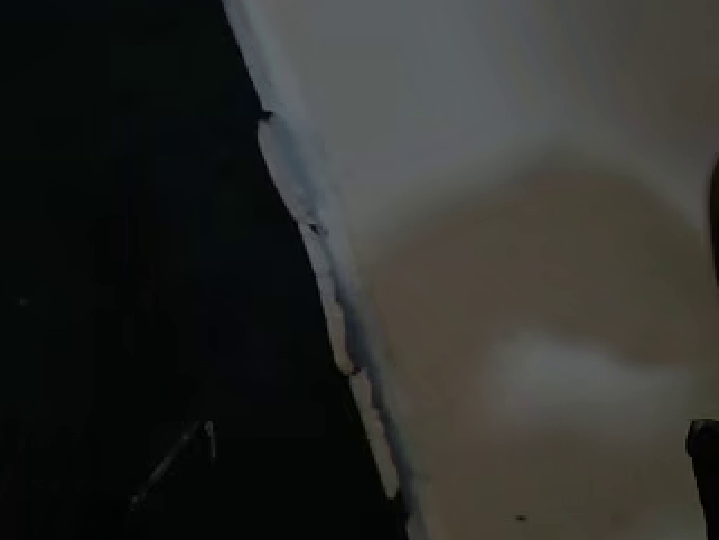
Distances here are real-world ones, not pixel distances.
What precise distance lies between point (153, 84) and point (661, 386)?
15.55 inches

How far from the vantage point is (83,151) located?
641 mm

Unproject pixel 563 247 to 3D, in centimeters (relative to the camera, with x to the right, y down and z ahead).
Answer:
(13.4, -1.4, 59.8)

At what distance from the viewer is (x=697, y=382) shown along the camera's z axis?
0.60 m

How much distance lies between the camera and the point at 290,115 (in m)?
0.61

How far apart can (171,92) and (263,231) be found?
0.11 meters

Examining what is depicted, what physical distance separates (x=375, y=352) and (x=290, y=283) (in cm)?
7.5

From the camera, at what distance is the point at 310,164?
61.7 cm

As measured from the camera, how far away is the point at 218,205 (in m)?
0.63

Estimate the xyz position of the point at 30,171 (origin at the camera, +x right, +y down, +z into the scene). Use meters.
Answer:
(-0.227, -0.066, 0.650)

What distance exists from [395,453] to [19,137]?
339 millimetres

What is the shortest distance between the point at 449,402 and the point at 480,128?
0.18 meters

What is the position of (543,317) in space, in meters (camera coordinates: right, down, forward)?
(0.123, 0.032, 0.607)

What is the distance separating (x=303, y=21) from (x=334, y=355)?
0.22 metres

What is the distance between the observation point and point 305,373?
2.087 ft

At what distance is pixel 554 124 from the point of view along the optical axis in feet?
1.92

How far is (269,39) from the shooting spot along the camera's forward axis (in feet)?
2.00

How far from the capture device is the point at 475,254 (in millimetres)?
608
